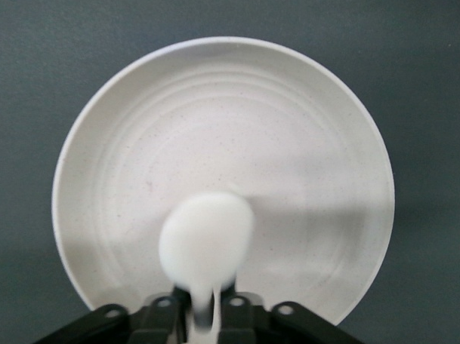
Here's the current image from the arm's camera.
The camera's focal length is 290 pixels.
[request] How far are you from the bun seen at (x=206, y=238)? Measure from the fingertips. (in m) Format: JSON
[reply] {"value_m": 0.035}
